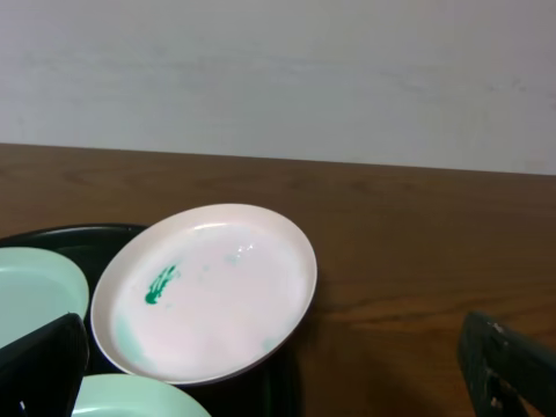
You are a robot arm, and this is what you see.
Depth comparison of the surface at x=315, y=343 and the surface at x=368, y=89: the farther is the surface at x=368, y=89.
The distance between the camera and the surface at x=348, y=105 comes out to 56.0 cm.
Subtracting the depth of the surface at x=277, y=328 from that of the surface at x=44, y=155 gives 34.7 cm.
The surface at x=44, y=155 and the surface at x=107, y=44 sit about 22.3 cm from each other.
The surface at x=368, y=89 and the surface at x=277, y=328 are 39.9 cm apart.
